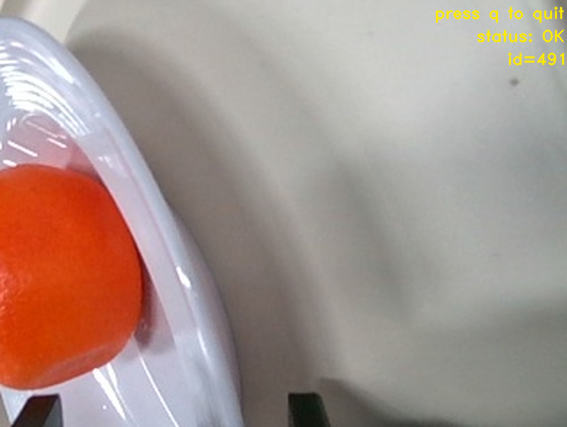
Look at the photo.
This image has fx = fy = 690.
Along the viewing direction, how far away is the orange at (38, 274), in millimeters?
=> about 199 millimetres
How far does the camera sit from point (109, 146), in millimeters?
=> about 156 millimetres
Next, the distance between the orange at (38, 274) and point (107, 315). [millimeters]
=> about 27 millimetres
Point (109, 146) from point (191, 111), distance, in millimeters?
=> about 38 millimetres
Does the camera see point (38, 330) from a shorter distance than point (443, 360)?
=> no
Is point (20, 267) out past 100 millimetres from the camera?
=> yes
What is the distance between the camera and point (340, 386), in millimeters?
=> about 167 millimetres
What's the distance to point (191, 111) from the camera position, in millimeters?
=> about 188 millimetres
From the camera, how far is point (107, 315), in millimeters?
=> about 215 millimetres
